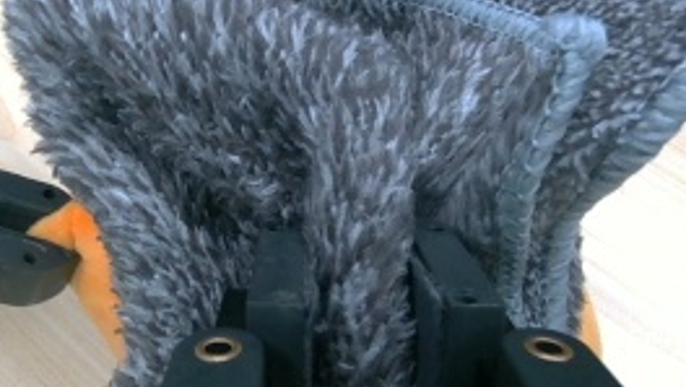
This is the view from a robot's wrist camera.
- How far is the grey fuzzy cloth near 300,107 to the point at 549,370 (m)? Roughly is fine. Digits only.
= 0.05
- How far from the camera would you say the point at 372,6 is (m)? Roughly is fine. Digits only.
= 0.10
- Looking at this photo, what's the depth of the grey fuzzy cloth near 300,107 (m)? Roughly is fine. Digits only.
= 0.09
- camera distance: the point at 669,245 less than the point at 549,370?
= no
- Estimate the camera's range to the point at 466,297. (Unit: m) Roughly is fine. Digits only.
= 0.08
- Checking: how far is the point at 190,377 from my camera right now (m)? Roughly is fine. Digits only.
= 0.06
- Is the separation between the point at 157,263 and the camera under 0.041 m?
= no
